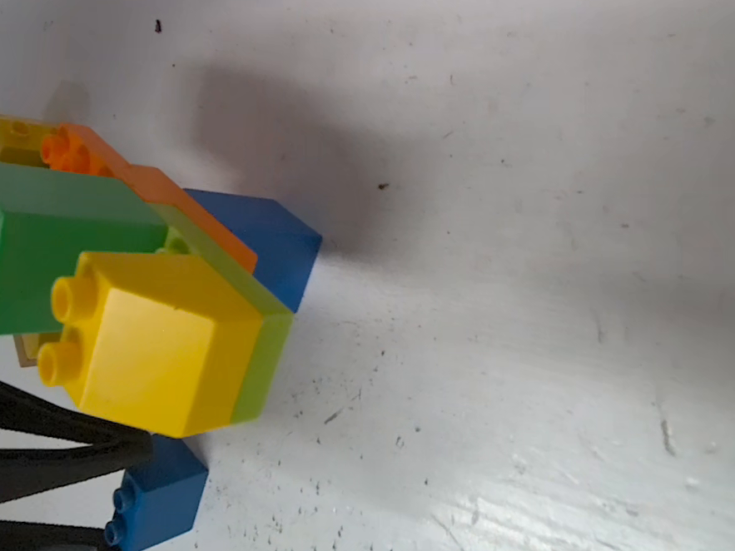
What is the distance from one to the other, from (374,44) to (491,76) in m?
0.050

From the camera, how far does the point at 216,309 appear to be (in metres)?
0.140

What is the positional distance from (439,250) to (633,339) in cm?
6.7

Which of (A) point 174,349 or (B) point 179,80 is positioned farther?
(B) point 179,80

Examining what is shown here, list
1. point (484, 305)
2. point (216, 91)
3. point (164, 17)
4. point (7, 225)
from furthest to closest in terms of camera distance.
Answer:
point (164, 17) → point (216, 91) → point (484, 305) → point (7, 225)

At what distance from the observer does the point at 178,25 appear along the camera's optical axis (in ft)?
0.902

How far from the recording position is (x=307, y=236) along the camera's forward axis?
0.697 ft

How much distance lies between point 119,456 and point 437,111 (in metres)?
0.172

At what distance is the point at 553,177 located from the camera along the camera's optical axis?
0.510ft

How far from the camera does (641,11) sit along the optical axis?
0.455 feet

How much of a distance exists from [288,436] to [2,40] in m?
0.320

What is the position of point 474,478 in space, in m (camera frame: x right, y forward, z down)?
(0.035, 0.174, 0.060)

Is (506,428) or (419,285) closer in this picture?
(506,428)

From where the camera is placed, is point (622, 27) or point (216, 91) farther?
point (216, 91)

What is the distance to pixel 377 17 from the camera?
19.8 cm

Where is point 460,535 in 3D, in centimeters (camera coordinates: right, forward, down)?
(3.1, 17.8, 7.9)

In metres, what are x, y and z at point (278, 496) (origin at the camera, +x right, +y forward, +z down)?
(-0.034, 0.236, 0.084)

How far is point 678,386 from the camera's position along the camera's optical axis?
13.3cm

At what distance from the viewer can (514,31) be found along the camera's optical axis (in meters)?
0.163

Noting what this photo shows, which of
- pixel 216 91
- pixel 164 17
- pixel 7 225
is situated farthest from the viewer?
pixel 164 17

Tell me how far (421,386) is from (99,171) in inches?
4.81

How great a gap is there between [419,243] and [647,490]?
0.098 metres

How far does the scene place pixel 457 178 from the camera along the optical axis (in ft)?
0.581
